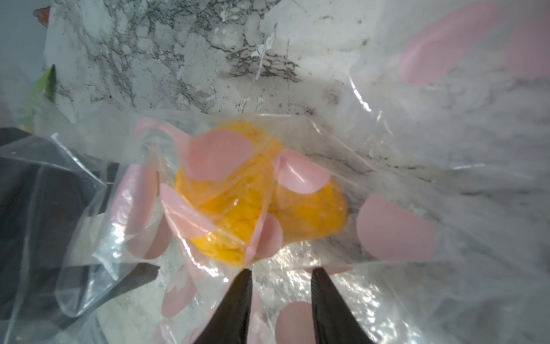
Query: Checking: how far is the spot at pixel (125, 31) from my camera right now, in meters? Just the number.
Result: 0.231
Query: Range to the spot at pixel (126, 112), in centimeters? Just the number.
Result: 23.1
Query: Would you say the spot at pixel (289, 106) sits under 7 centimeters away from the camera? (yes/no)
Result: no
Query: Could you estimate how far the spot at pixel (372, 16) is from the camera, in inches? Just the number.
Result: 4.2
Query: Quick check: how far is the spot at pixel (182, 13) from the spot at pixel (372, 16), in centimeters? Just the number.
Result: 17.2
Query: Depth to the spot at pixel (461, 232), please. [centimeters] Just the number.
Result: 9.0
